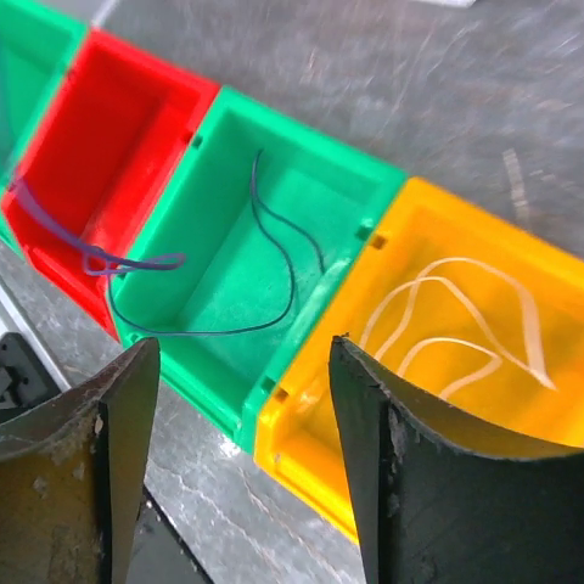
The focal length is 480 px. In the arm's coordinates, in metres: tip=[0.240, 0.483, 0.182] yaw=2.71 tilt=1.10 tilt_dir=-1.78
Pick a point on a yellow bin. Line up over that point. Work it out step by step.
Yellow bin: pixel (580, 286)
Spot straight below the gripper: (317, 359)
Offset right in the image ≈ 0.112 m
Offset up in the image ≈ 0.026 m
Image right, in the arm's axes = (cos(yaw), sin(yaw)) = (cos(2.71), sin(2.71)) = (-0.908, 0.418)
Image up, in the arm's axes = (-sin(yaw), cos(yaw)) = (-0.418, -0.908)
Move = offset right * image right + offset up * image up = 0.112 * (-0.908, 0.418) + 0.026 * (-0.418, -0.908) = (-0.113, 0.023) m
Goal = tip + move = (0.240, 0.483) + (-0.113, 0.023) = (0.127, 0.506) m
Distance to move = sqrt((-0.113)^2 + 0.023^2) = 0.115 m
Lined up before moving (within 0.02 m)? 0.115 >= 0.02, so no
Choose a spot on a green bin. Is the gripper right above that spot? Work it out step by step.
Green bin: pixel (349, 183)
Spot straight below the gripper: (317, 359)
Offset right in the image ≈ 0.017 m
Offset up in the image ≈ 0.095 m
Image right, in the arm's axes = (cos(yaw), sin(yaw)) = (cos(2.71), sin(2.71)) = (-0.908, 0.418)
Image up, in the arm's axes = (-sin(yaw), cos(yaw)) = (-0.418, -0.908)
Move = offset right * image right + offset up * image up = 0.017 * (-0.908, 0.418) + 0.095 * (-0.418, -0.908) = (-0.055, -0.079) m
Goal = tip + move = (0.240, 0.483) + (-0.055, -0.079) = (0.185, 0.404) m
Distance to move = sqrt((-0.055)^2 + (-0.079)^2) = 0.096 m
Lined up (within 0.02 m)? 0.096 >= 0.02, so no
